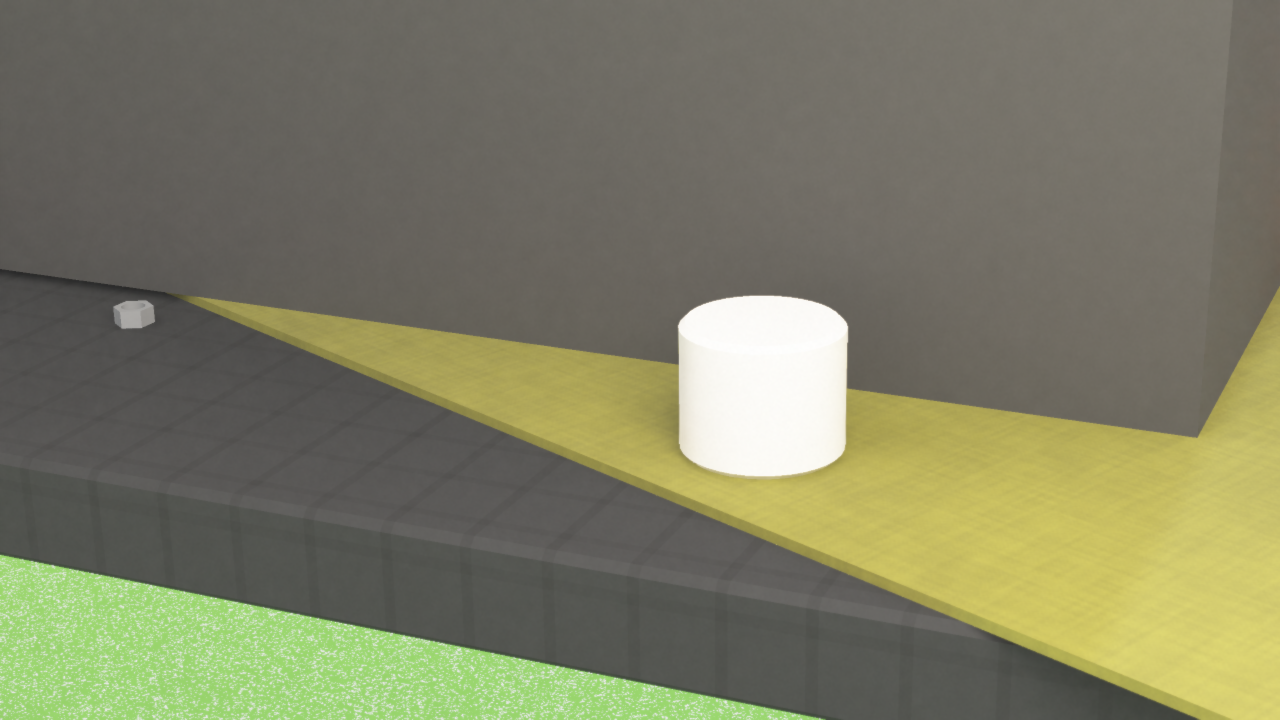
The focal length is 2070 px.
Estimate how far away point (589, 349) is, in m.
0.543
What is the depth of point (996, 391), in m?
0.498
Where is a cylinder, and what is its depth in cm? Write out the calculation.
Location: (762, 386)
Endpoints: (679, 387), (845, 387)
Span in pixels = 845 − 679 = 166 px
Physical span ≈ 3.7 cm
Depth = focal length × physical span ÷ span in pixels = 2070 × 3.7 ÷ 166 = 46.1 cm
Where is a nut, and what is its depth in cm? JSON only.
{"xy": [134, 314], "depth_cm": 57.3}
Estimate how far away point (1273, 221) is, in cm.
55.5
